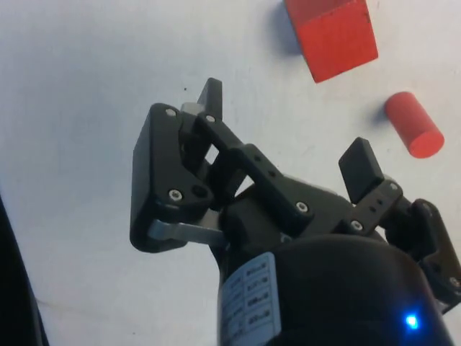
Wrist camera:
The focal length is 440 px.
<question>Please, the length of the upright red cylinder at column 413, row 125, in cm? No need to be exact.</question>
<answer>Approximately 7 centimeters</answer>
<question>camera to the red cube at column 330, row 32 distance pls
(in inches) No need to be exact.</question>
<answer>Approximately 12 inches</answer>
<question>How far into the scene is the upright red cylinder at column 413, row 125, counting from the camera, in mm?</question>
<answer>Approximately 370 millimeters</answer>
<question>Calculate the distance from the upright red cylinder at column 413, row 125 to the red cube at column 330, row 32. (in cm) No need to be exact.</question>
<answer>Approximately 12 centimeters</answer>
